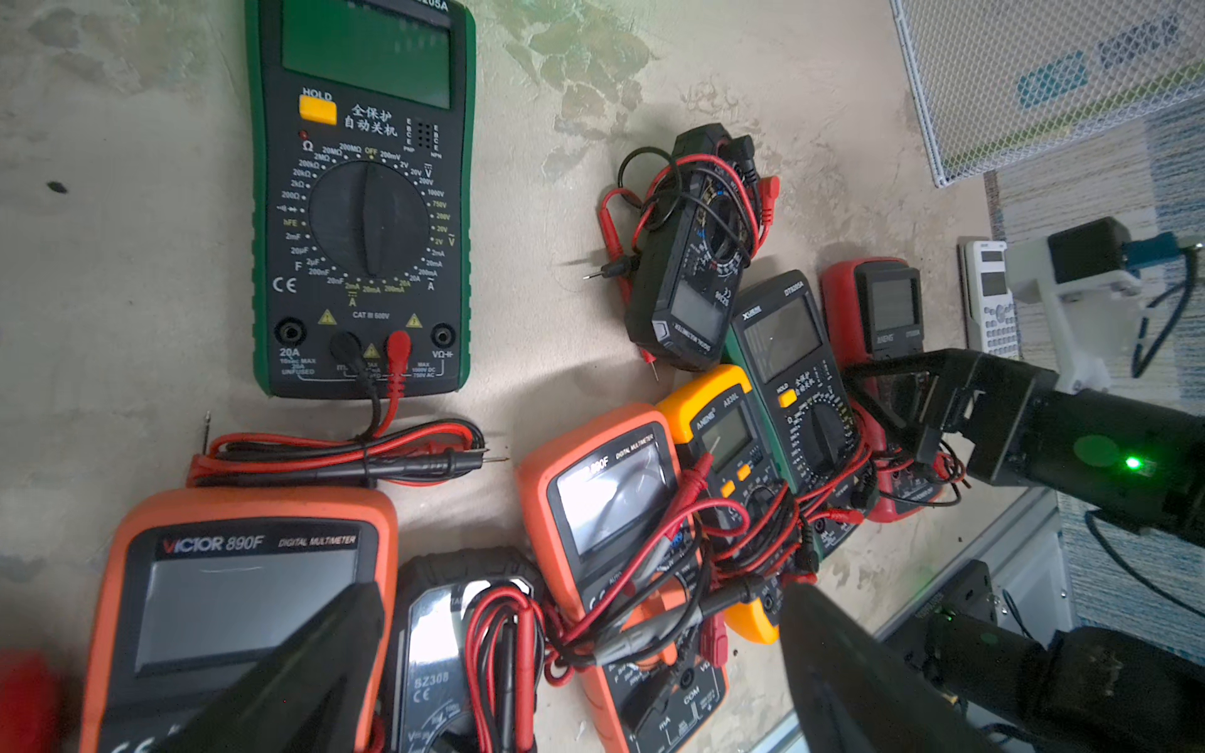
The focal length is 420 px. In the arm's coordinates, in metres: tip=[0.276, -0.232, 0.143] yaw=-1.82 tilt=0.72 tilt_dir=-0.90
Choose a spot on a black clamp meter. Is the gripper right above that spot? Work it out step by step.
Black clamp meter: pixel (450, 651)
Spot straight below the gripper: (469, 498)
Gap right in the image ≈ -0.012 m
Gap up in the image ≈ -0.050 m
Image right, in the arm's axes = (cos(yaw), sin(yaw)) = (cos(-1.82), sin(-1.82)) = (-0.247, -0.969)
Image up, in the arm's axes = (-sin(yaw), cos(yaw)) = (0.969, -0.247)
Move = gap right × image right + gap up × image up = -0.012 × (-0.247, -0.969) + (-0.050) × (0.969, -0.247) = (-0.045, 0.024) m
New position = tip + move = (0.276, -0.232) + (-0.045, 0.024) = (0.231, -0.208) m
Distance to move = √((-0.045)² + 0.024²) = 0.051 m
Lined up (within 0.02 m)? 0.051 ≥ 0.02, so no
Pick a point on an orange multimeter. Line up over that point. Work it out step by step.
Orange multimeter: pixel (612, 523)
Spot straight below the gripper: (469, 498)
Gap right in the image ≈ 0.055 m
Gap up in the image ≈ -0.008 m
Image right, in the arm's axes = (cos(yaw), sin(yaw)) = (cos(-1.82), sin(-1.82)) = (-0.247, -0.969)
Image up, in the arm's axes = (-sin(yaw), cos(yaw)) = (0.969, -0.247)
Move = gap right × image right + gap up × image up = 0.055 × (-0.247, -0.969) + (-0.008) × (0.969, -0.247) = (-0.021, -0.051) m
New position = tip + move = (0.276, -0.232) + (-0.021, -0.051) = (0.255, -0.283) m
Distance to move = √((-0.021)² + (-0.051)²) = 0.055 m
Already lined up (within 0.02 m)? 0.055 ≥ 0.02, so no
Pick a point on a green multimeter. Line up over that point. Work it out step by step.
Green multimeter: pixel (363, 195)
Spot straight below the gripper: (469, 498)
Gap right in the image ≈ -0.049 m
Gap up in the image ≈ 0.120 m
Image right, in the arm's axes = (cos(yaw), sin(yaw)) = (cos(-1.82), sin(-1.82)) = (-0.247, -0.969)
Image up, in the arm's axes = (-sin(yaw), cos(yaw)) = (0.969, -0.247)
Move = gap right × image right + gap up × image up = -0.049 × (-0.247, -0.969) + 0.120 × (0.969, -0.247) = (0.128, 0.018) m
New position = tip + move = (0.276, -0.232) + (0.128, 0.018) = (0.404, -0.214) m
Distance to move = √(0.128² + 0.018²) = 0.129 m
Already lined up (within 0.02 m)? 0.129 ≥ 0.02, so no
